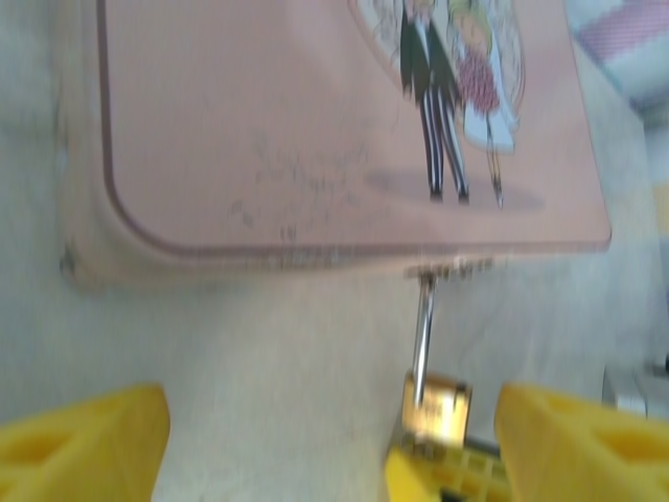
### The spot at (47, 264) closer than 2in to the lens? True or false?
false

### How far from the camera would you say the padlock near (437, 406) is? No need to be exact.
roughly 7in

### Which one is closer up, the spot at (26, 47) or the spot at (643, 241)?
the spot at (26, 47)

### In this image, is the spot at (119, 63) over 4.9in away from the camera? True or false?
false

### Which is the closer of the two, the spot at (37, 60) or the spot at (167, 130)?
the spot at (167, 130)

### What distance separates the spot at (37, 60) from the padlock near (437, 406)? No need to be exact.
roughly 8in

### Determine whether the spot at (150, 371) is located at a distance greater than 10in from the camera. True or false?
false

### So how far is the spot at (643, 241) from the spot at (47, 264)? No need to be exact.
roughly 26in

